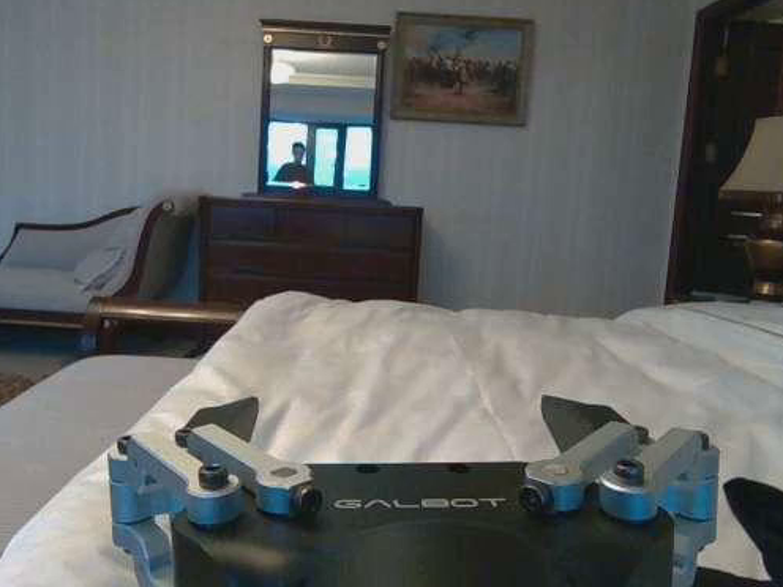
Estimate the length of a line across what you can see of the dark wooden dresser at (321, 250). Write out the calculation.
True span: about 113.2 cm
Edge pixels: (199, 250), (419, 250)
Span in pixels = 419 - 199 = 220 px
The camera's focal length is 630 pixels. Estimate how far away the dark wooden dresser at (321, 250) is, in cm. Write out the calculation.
Depth = focal length * true span / span in pixels = 630 * 113.2 / 220 = 324.2 cm
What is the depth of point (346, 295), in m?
3.252
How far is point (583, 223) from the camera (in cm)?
374.3
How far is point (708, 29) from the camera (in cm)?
349.8
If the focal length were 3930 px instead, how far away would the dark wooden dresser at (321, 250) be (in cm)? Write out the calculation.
Depth = focal length * true span / span in pixels = 3930 * 113.2 / 220 = 2022.2 cm
